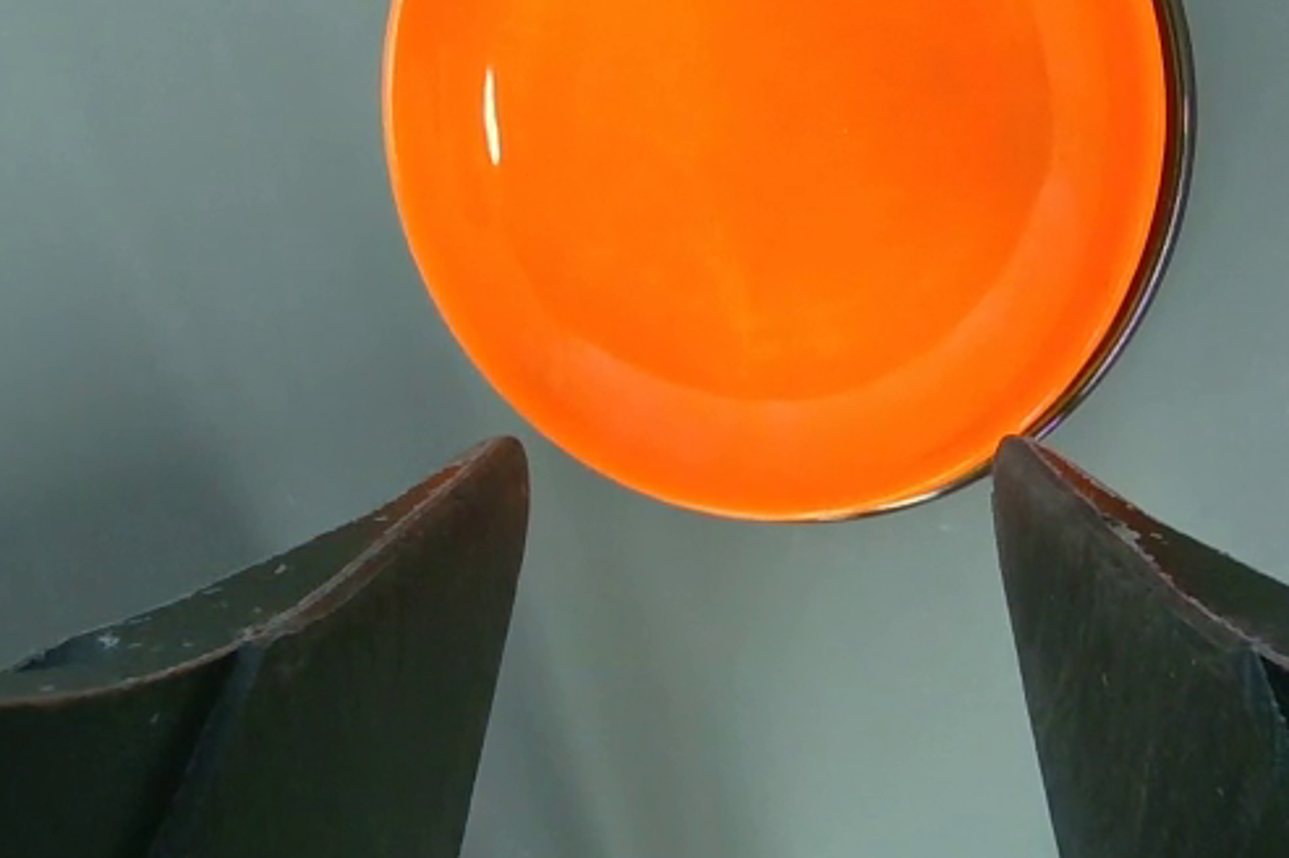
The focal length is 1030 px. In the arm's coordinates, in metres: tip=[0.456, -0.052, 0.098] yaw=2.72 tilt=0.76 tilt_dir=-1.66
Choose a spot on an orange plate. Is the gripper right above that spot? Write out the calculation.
Orange plate: at (775, 87)
Spot straight below the gripper: (850, 374)
Offset right in the image ~ -0.018 m
Offset up in the image ~ 0.057 m
Image right, in the arm's axes = (cos(yaw), sin(yaw)) = (cos(2.72), sin(2.72)) = (-0.912, 0.409)
Image up, in the arm's axes = (-sin(yaw), cos(yaw)) = (-0.409, -0.912)
Move = offset right * image right + offset up * image up = -0.018 * (-0.912, 0.409) + 0.057 * (-0.409, -0.912) = (-0.007, -0.059) m
New position = tip + move = (0.456, -0.052) + (-0.007, -0.059) = (0.449, -0.111) m
Distance to move = sqrt((-0.007)**2 + (-0.059)**2) = 0.059 m
Lined up (within 0.02 m)? 0.059 >= 0.02, so no
